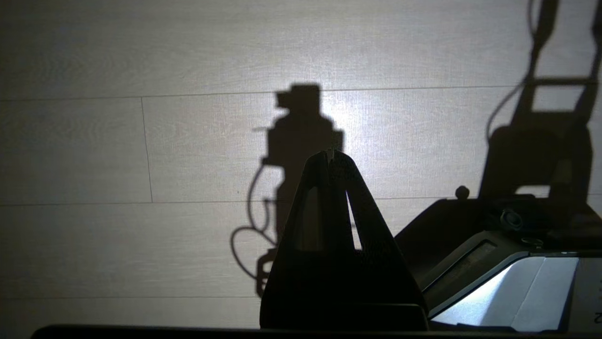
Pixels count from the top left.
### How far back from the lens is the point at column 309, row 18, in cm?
52.0 centimetres

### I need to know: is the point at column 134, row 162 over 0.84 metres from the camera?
no

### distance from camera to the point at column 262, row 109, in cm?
54.8 centimetres

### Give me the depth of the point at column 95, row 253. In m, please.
0.601 metres

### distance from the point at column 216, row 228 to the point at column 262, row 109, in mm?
239 millimetres

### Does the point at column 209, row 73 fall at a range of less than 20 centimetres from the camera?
no

